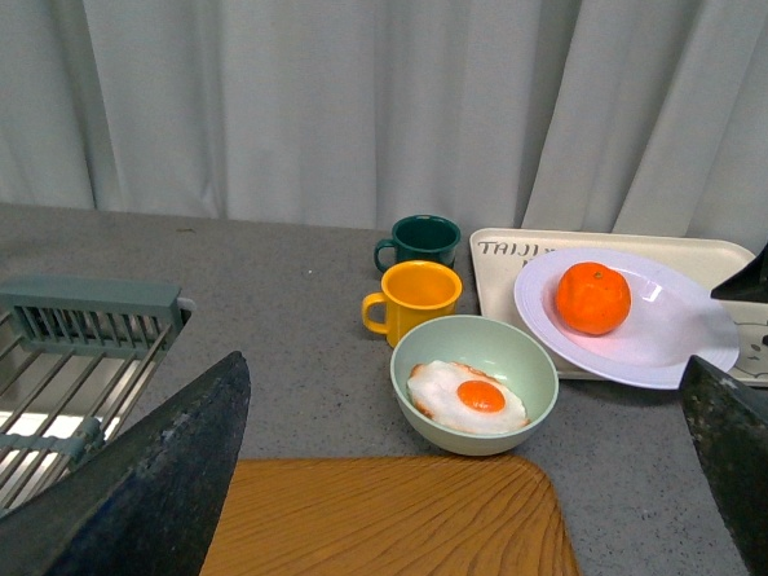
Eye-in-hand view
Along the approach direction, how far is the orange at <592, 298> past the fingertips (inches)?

13.9

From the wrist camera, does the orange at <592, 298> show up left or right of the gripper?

right

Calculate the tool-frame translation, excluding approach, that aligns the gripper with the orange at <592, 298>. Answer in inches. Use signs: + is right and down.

6.7, 8.2

